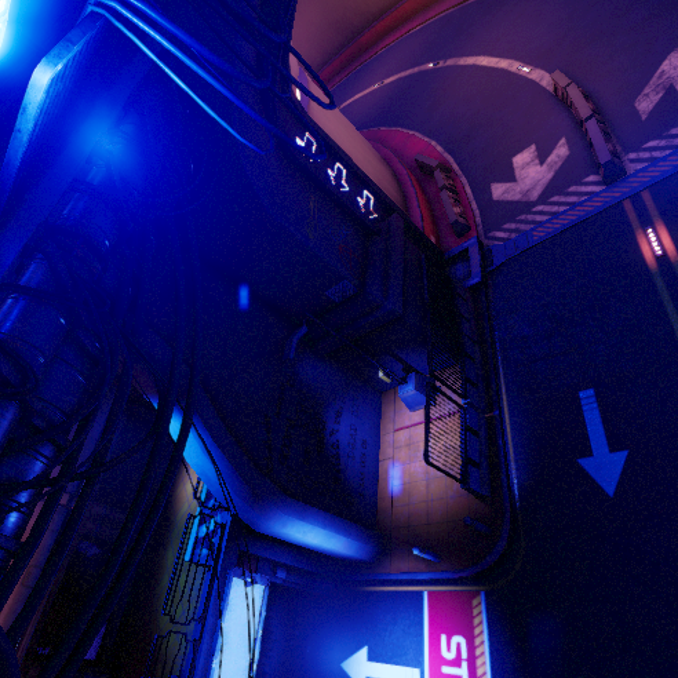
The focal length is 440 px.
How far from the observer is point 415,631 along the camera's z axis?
12.0 m

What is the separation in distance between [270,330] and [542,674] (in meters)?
11.5

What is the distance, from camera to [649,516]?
990 centimetres

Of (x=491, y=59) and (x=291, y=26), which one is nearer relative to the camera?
(x=291, y=26)

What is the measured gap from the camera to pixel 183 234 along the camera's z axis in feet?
41.8

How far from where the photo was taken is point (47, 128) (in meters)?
4.64

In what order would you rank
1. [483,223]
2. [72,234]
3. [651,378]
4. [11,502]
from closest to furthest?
[11,502] → [72,234] → [651,378] → [483,223]

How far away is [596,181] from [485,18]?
18.6m

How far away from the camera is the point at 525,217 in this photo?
17506 millimetres

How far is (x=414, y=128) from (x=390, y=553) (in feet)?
80.2

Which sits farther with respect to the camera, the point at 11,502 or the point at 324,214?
the point at 324,214

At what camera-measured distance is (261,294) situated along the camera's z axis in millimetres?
14467

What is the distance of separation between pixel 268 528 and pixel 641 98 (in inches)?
737

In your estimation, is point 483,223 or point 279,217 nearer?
point 279,217

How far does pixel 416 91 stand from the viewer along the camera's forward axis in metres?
30.7

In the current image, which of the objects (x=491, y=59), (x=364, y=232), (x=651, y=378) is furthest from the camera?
(x=491, y=59)

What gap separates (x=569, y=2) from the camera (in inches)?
901

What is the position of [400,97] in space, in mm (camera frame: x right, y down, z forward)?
(4041, -16485, 32358)

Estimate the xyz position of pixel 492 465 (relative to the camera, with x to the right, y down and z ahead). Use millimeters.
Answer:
(4395, 3712, 12857)

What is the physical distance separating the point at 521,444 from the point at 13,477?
1209 cm

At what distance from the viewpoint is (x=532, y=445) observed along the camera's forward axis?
12.6 meters

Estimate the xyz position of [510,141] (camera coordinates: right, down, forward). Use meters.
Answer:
(7.35, -8.48, 20.62)

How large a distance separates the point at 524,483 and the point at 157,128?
12.2 meters
